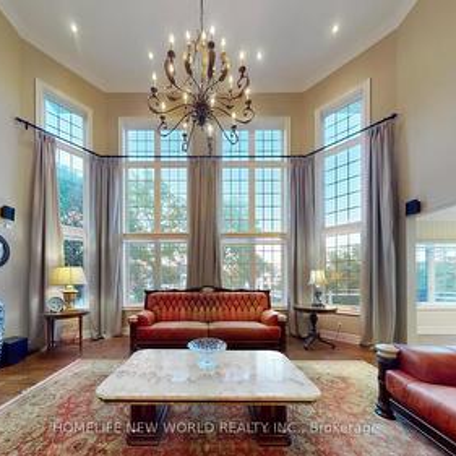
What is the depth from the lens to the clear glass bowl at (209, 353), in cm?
298.6
